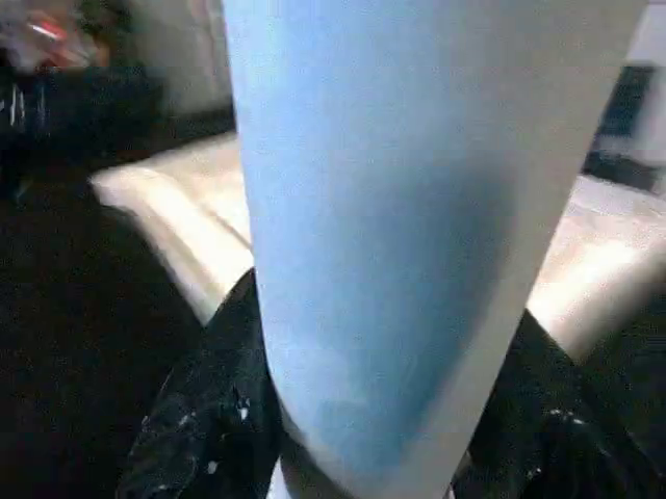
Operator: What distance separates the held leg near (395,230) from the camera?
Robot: About 0.050 meters from the camera.
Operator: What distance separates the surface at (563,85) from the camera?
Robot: About 0.044 meters from the camera.
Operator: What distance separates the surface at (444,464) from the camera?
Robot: About 0.077 meters from the camera.
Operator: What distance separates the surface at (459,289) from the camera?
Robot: About 0.055 meters from the camera.
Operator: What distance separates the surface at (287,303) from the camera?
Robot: About 0.061 meters from the camera.
